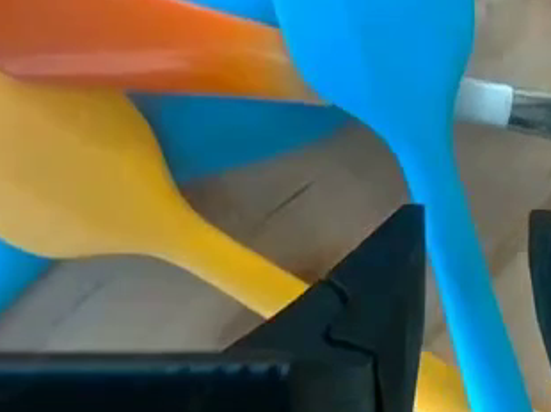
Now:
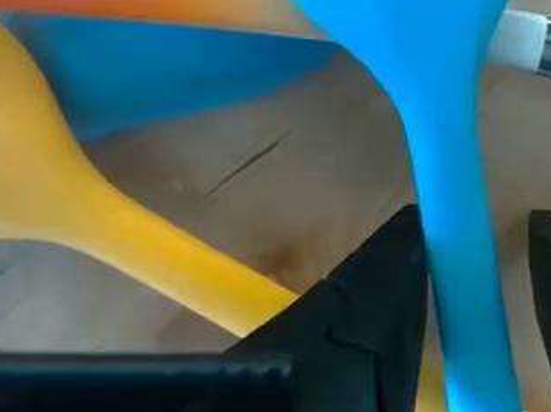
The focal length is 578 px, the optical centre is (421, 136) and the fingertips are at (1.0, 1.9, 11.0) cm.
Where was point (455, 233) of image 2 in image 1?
[451, 247]
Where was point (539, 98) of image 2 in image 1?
[512, 150]
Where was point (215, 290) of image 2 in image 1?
[269, 294]
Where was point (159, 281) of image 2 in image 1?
[228, 287]
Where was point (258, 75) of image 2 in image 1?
[293, 135]
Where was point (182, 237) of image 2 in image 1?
[246, 253]
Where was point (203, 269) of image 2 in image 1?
[261, 278]
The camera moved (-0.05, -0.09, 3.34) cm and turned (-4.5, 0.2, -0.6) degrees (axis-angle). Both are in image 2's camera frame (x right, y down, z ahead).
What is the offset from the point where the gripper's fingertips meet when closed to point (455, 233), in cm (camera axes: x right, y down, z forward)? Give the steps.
Match in image 1: (451, 247)
Lens distortion: small
Corrected for the turn = (451, 247) rotated by (4.5, -0.2, 0.6) degrees = (448, 201)
Shift in y = 201 - 233 = -32 px
Pixels from centre = 201 - 136 = 65 px
Depth = (focal length · move down - pixels from centre · move ahead) / shift = (578 · (-0.09) - 65 · 3.34) / (-32) = (-52.02 - 217.1) / (-32) = -269.12 / (-32) = 8.4 cm
Right of the camera = (x - centre x) · depth / focal length = (455 - 421) · 8.4 / 578 = 0.5 cm
Down from the camera = (y - centre y) · depth / focal length = (233 - 136) · 8.4 / 578 = 1.4 cm
From the fingertips = (right, down, depth) - fingertips = (0.5, 1.4, 8.4) - (1.0, 1.9, 11.0) = (-0.5, -0.5, -2.6) cm
If I closed now, would that point be between the fingertips? maybe
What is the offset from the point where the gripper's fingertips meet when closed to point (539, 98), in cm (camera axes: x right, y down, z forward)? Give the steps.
Match in image 1: (512, 150)
Lens distortion: small
Corrected for the turn = (512, 150) rotated by (4.5, -0.2, 0.6) degrees = (510, 106)
Shift in x = 510 - 539 = -29 px
Pixels from centre = 510 - 421 = 89 px
Depth = (focal length · move right - pixels from centre · move ahead) / shift = (578 · (-0.05) - 89 · 3.34) / (-29) = (-28.9 - 297.26) / (-29) = -326.16 / (-29) = 11.2 cm
Right of the camera = (x - centre x) · depth / focal length = (539 - 421) · 11.2 / 578 = 2.3 cm
Down from the camera = (y - centre y) · depth / focal length = (98 - 136) · 11.2 / 578 = -0.7 cm
From the fingertips = (right, down, depth) - fingertips = (2.3, -0.7, 11.2) - (1.0, 1.9, 11.0) = (1.3, -2.6, 0.2) cm
If I closed now, would that point be between the fingertips? no
